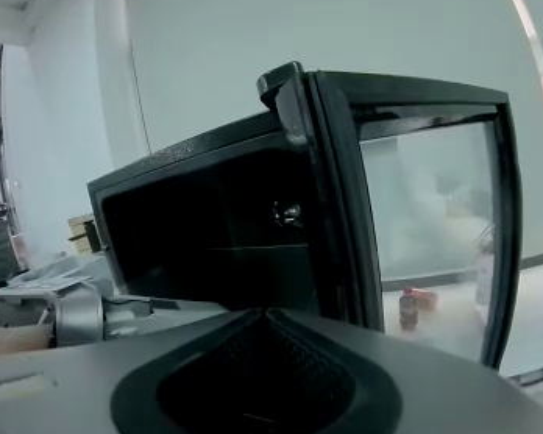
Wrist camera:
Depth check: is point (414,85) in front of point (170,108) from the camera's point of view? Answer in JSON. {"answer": true}
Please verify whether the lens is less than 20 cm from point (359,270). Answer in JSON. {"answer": true}
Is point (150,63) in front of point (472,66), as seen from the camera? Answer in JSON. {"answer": false}
